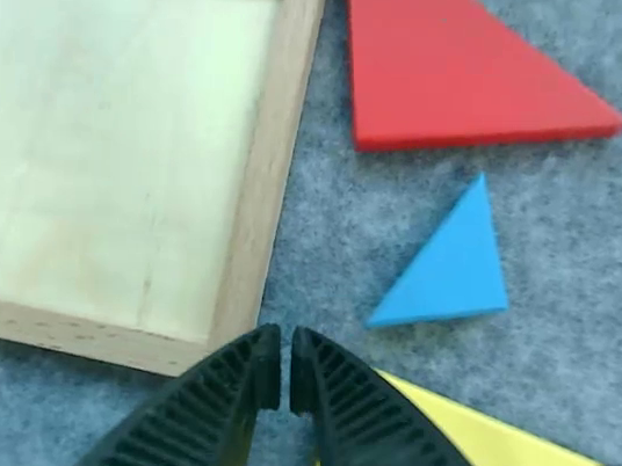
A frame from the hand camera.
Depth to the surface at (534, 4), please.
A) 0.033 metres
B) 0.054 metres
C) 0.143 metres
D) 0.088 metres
C
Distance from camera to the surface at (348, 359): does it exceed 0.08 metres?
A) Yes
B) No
A
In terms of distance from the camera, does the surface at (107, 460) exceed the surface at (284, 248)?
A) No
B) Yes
A
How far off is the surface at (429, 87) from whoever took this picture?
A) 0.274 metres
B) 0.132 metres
B
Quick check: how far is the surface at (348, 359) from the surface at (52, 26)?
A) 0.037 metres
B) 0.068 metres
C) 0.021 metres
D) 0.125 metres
D
